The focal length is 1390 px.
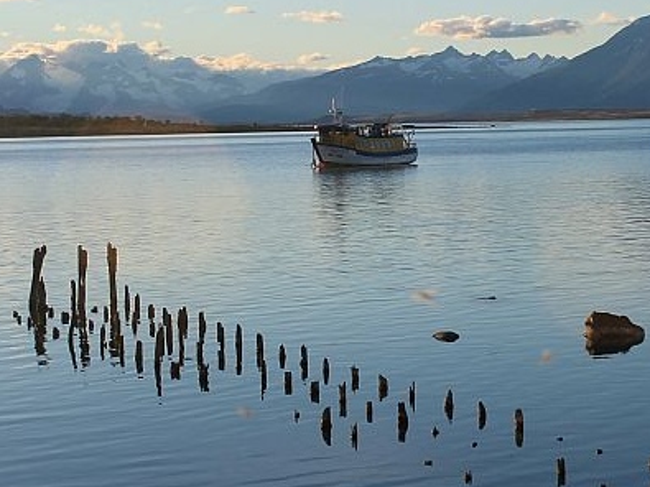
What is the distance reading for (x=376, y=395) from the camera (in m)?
42.4

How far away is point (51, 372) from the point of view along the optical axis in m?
49.2

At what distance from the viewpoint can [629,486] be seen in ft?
101

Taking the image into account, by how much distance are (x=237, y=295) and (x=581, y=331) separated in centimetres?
2003

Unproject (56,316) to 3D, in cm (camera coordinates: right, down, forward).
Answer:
(-1186, 325, 6286)

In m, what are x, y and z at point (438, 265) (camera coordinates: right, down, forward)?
(6.30, 1.23, 76.72)

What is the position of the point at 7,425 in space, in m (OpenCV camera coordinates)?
(-9.07, 5.21, 40.74)

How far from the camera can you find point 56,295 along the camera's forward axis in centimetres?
6865

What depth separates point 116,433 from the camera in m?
39.3

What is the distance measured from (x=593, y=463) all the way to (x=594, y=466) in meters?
0.34

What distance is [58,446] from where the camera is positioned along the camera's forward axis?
37.8 metres

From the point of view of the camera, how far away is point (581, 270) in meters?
72.6

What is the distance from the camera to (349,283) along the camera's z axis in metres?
70.0

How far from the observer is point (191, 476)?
33739 mm

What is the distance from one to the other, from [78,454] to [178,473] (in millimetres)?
3714
